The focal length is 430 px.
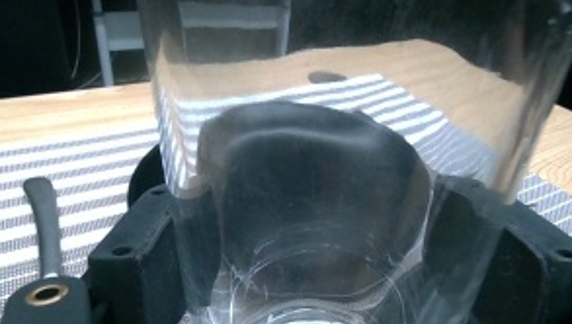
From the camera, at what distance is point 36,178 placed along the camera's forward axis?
299mm

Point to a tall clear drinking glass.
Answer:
(334, 194)

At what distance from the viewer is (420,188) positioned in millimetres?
63

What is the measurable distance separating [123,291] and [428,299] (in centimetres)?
5.2

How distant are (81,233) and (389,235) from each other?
246 mm

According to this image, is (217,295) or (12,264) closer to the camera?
(217,295)

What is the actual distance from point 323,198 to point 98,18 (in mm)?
1746

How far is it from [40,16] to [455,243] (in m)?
1.59

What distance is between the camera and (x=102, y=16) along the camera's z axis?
1.58 meters

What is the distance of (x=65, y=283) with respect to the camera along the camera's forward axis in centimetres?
6.7

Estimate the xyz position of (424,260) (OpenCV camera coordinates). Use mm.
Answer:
(23, 16, 69)

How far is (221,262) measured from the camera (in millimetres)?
72

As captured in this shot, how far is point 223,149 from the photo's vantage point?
0.06m

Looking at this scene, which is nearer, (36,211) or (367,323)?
(367,323)

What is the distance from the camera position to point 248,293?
0.07 meters

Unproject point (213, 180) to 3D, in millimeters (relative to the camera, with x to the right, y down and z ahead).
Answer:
(-11, 3, 66)

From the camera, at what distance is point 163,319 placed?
0.249 feet

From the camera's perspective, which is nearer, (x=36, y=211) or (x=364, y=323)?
(x=364, y=323)

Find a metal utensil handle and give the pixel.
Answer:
(47, 225)
